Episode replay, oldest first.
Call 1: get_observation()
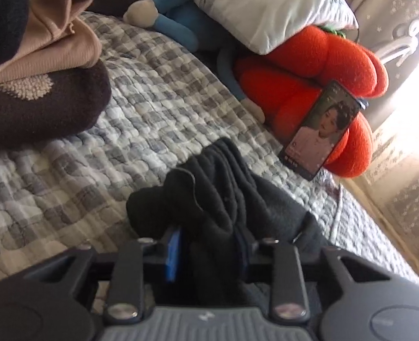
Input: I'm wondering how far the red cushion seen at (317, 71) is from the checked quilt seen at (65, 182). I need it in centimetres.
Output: about 45.6 cm
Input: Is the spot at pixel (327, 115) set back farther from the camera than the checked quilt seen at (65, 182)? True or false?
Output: true
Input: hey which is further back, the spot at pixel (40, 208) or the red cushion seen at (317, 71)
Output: the red cushion seen at (317, 71)
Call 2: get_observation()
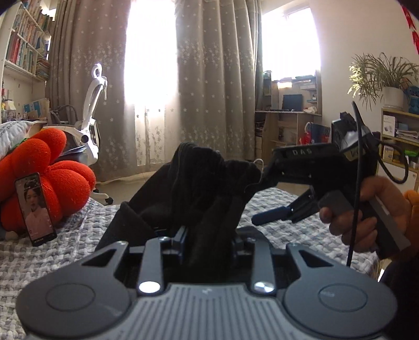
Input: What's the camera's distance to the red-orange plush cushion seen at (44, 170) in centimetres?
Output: about 42.4 cm
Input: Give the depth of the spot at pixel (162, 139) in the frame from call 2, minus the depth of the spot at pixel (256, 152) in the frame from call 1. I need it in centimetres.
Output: 167.8 cm
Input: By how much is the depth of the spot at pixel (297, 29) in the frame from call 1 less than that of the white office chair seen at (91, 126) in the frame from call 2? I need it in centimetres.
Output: 83.2 cm
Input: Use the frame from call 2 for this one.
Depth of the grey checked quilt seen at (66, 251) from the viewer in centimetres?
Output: about 31.6 cm
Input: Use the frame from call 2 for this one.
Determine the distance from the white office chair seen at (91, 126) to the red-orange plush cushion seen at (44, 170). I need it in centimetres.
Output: about 102.6 cm
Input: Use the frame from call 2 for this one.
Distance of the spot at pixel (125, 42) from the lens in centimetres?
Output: about 156.2 cm
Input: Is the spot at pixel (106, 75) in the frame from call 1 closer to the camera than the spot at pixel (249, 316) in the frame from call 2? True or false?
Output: false
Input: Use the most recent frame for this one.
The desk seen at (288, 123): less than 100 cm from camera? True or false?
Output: false
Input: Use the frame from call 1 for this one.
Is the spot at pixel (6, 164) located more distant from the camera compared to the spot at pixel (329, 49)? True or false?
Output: false
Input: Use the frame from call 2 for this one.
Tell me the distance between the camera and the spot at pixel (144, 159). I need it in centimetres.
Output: about 210.2 cm
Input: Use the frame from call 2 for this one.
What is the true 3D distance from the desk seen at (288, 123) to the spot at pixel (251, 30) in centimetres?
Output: about 147.4 cm
